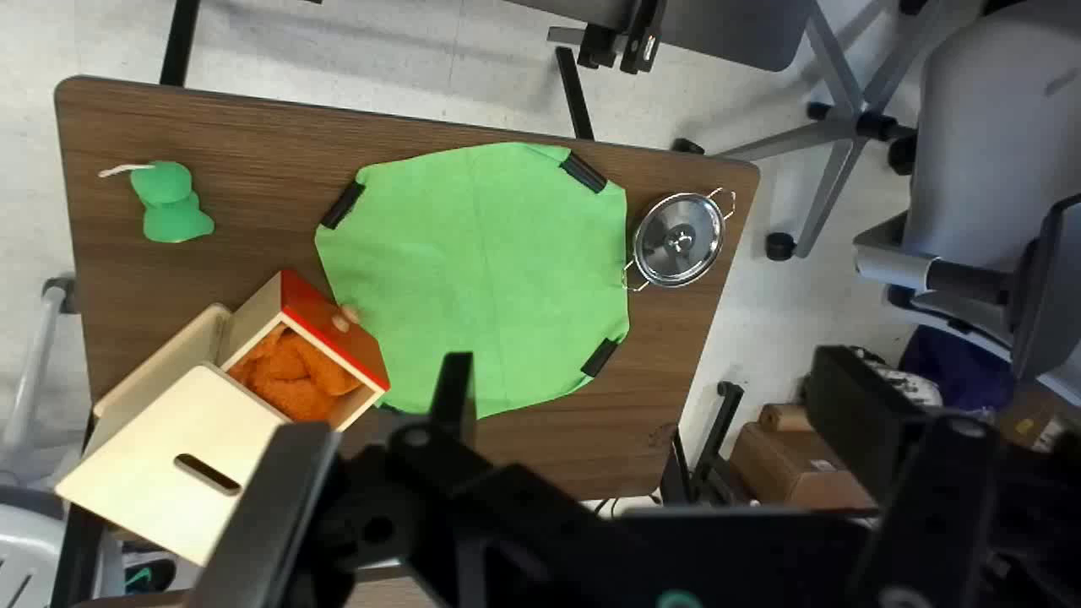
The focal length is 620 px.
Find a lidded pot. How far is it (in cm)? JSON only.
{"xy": [678, 239], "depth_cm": 66.1}
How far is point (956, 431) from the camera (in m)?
0.103
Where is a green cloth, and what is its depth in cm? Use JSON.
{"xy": [480, 279], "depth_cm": 61.1}
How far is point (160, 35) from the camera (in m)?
1.051
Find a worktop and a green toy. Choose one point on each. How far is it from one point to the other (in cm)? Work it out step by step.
Worktop: at (270, 127), depth ≈ 50.3 cm
Green toy: at (169, 203), depth ≈ 48.6 cm
Offset in the image plane ≈ 9.7 cm
Depth offset = 50.3 - 48.6 = 1.7 cm
Total distance = sqrt(offset in the image plane^2 + depth offset^2) = sqrt(9.7^2 + 1.7^2) = 9.8 cm
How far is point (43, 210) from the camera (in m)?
1.124
